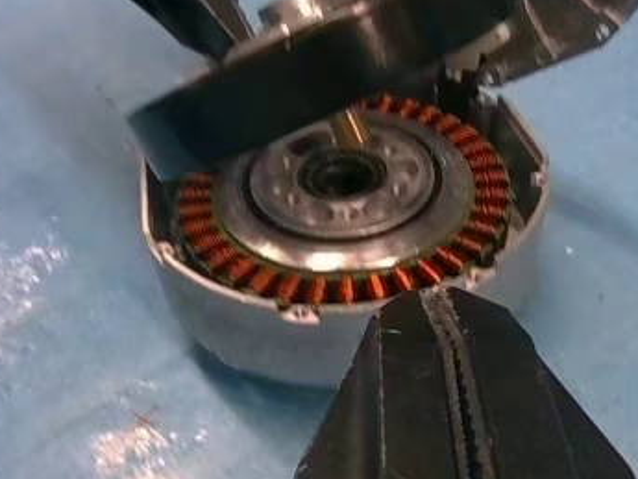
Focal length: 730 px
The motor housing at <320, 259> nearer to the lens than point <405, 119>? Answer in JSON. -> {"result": true}
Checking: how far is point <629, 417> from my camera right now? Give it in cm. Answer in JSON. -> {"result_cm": 16.1}
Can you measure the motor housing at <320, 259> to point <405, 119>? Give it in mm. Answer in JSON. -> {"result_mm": 54}
